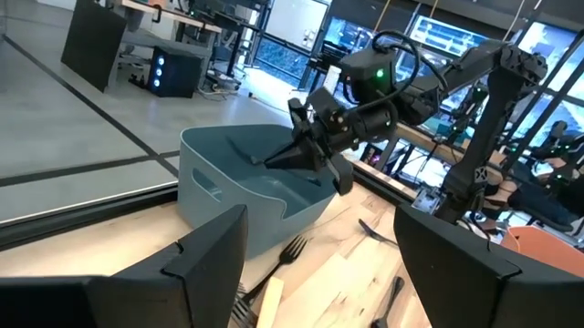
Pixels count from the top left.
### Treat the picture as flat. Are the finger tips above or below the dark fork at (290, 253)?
above

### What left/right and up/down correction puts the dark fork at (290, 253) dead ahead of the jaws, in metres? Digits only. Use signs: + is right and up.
[-0.02, -0.21]

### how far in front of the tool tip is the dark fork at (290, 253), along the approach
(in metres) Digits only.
0.27

